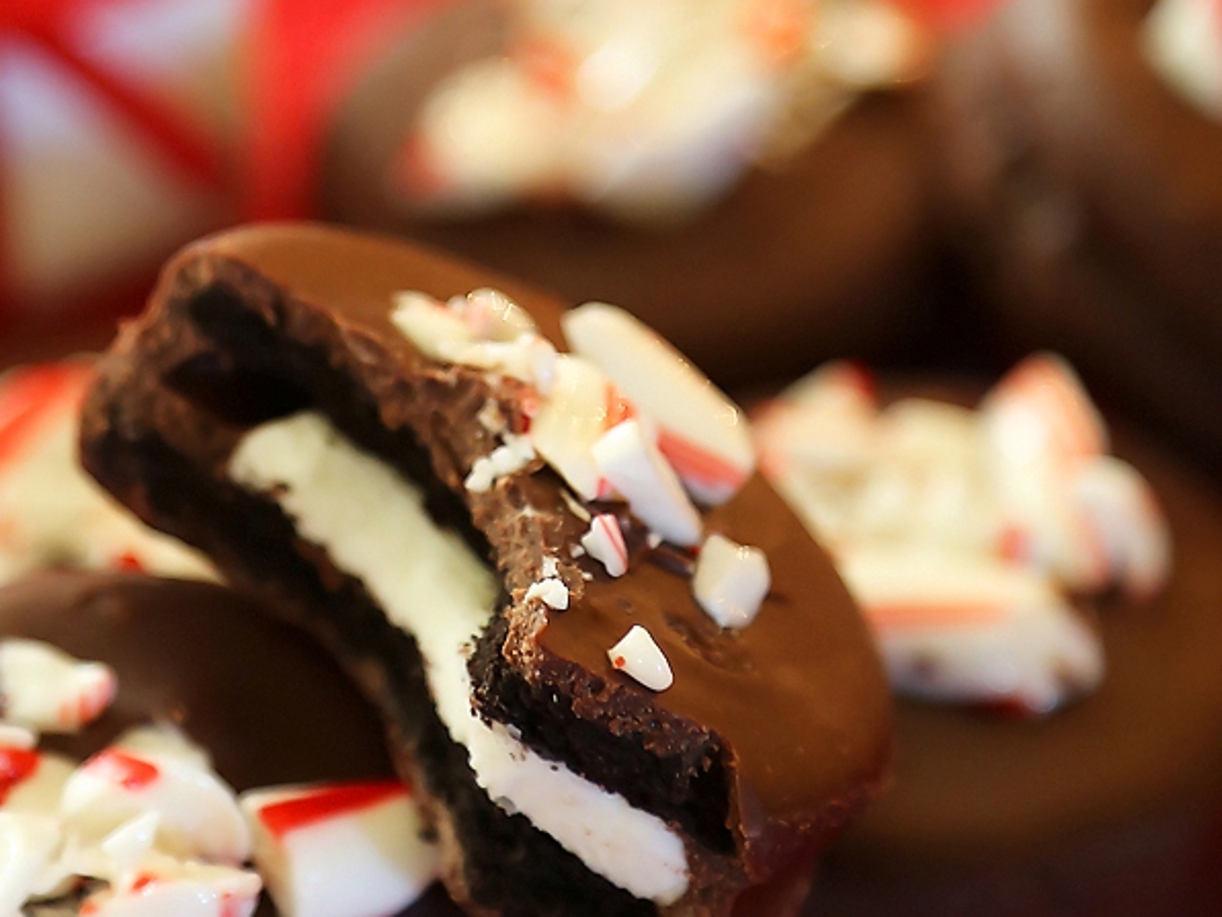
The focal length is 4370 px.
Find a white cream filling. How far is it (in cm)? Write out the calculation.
Pixel: (447, 636)
Endpoints: (277, 425), (653, 899)
Size in pixels = √((653 - 277)² + (899 - 425)²) = 605 px
True size ≈ 3.6 cm
Depth = focal length × true size / size in pixels = 4370 × 3.6 / 605 = 26.0 cm
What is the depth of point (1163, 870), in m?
0.277
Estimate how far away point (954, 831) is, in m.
0.271
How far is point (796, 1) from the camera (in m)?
0.329
